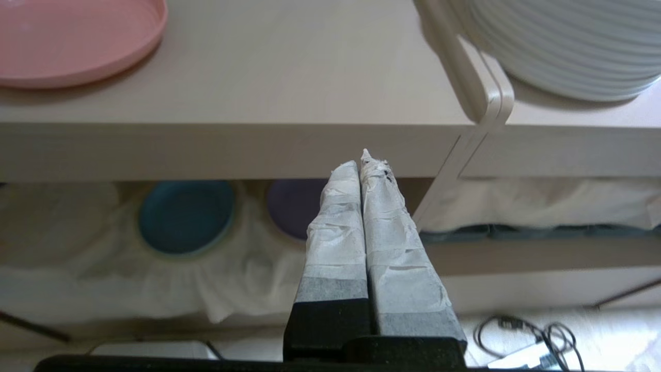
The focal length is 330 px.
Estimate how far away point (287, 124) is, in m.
0.30
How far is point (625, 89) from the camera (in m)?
0.34
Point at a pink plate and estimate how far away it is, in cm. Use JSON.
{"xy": [72, 40], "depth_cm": 32.8}
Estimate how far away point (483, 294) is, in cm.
93.0
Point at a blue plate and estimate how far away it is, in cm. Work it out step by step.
Pixel: (187, 211)
Endpoints: (138, 218), (232, 218)
Size in the image = 232 - 138 = 94 px
Physical size ≈ 19.5 cm
Depth = focal length × physical size / size in the image = 330 × 19.5 / 94 = 68.5 cm
